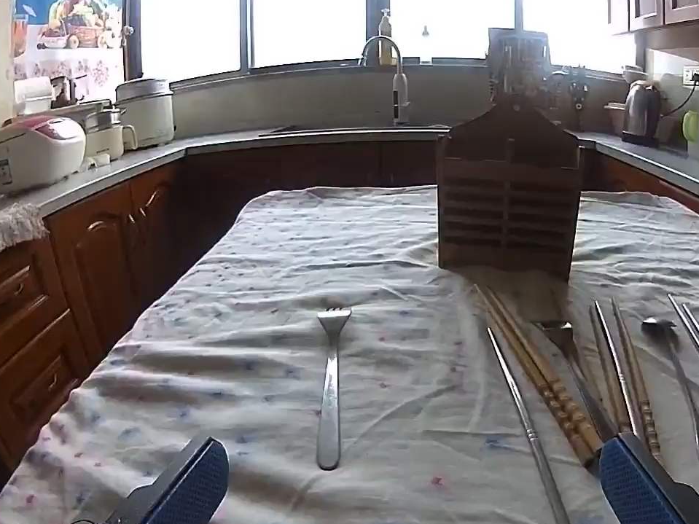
[request] Edge to edge, how wide is the wooden slatted utensil holder seen at (507, 166) (centimetres)? Number only.
[reply] 14.3
[request] Depth-wise, the metal chopstick seen at (528, 426) or the wooden slatted utensil holder seen at (507, 166): which comes first?
[reply] metal chopstick
[request] The spoon seen at (653, 327) and the sink tap seen at (398, 81): which one is nearer to the camera?
[reply] spoon
